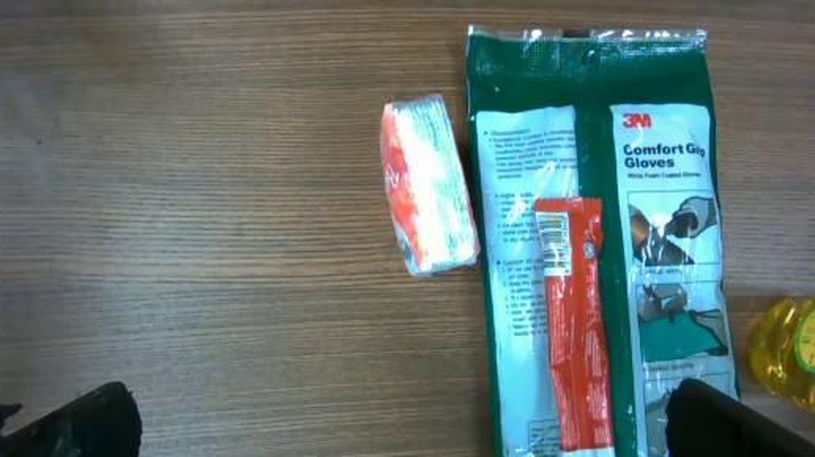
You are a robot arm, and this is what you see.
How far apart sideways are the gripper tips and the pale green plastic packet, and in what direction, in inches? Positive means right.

+3.8

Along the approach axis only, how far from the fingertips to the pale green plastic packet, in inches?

7.5

